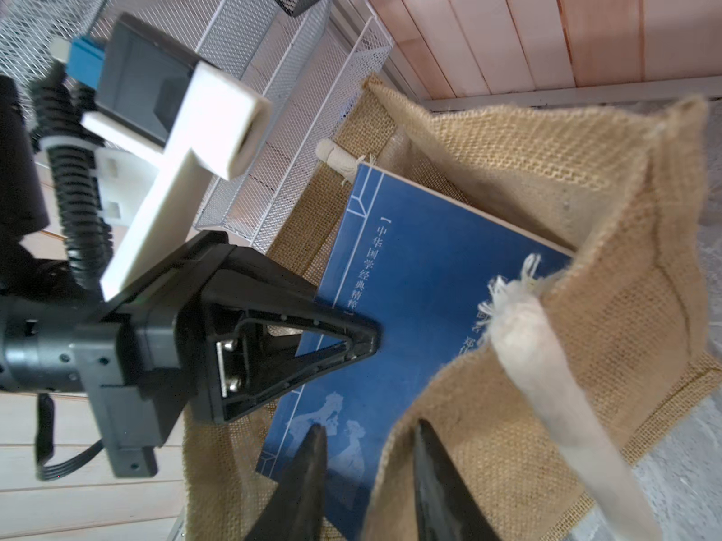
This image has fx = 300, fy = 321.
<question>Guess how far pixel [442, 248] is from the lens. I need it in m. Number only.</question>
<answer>0.131</answer>
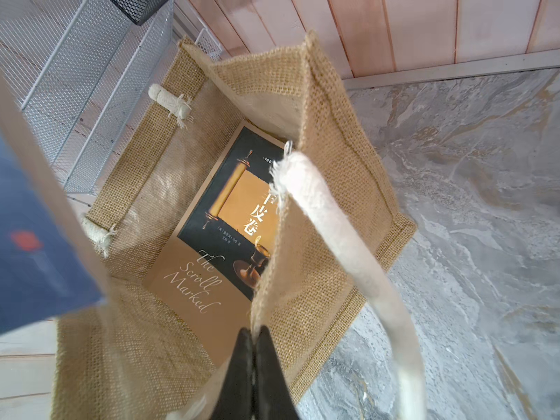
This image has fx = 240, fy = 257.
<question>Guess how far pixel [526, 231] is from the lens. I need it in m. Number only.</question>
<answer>0.230</answer>
